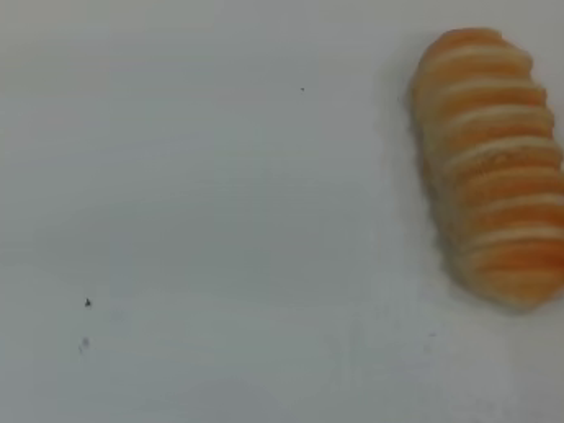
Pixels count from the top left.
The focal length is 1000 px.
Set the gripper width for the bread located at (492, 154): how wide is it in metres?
approx. 0.063 m
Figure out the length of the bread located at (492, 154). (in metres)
approx. 0.148 m
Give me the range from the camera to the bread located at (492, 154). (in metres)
approx. 0.476 m
